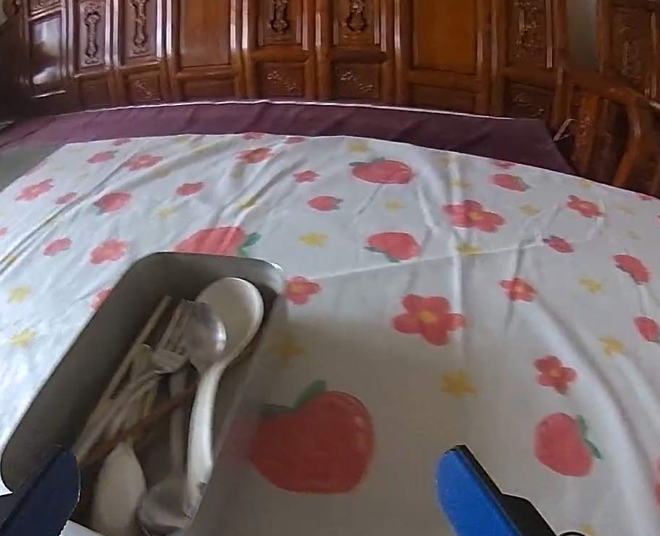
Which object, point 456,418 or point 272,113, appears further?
point 272,113

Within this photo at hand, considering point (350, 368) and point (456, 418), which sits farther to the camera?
point (350, 368)

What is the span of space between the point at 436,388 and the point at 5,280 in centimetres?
43.6

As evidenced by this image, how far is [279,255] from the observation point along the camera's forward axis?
408 mm

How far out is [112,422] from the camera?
0.765 feet

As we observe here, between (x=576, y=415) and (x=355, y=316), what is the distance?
186 millimetres

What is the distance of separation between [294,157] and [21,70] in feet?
5.183

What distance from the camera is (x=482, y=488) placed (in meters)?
0.093

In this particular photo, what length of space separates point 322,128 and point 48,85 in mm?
1188

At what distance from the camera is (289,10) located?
113.6 centimetres

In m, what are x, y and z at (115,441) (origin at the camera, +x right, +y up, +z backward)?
(-0.125, -0.101, -0.224)

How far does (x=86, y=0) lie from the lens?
1216 mm

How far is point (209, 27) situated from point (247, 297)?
1212 millimetres

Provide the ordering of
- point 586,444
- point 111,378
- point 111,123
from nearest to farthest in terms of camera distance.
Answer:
point 586,444 → point 111,378 → point 111,123

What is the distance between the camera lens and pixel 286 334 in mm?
325

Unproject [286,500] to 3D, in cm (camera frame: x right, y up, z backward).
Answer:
(-2.1, -12.8, -22.2)

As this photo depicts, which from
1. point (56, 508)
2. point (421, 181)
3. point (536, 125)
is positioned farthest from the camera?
point (536, 125)

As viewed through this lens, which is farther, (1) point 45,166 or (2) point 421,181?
(1) point 45,166

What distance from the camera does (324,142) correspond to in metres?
0.634

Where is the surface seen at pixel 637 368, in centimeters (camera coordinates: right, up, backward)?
(26.2, -7.0, -30.0)

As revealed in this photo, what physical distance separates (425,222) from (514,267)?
0.346 feet

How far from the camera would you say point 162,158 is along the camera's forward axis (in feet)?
2.002

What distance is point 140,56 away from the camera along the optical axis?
1.272 meters
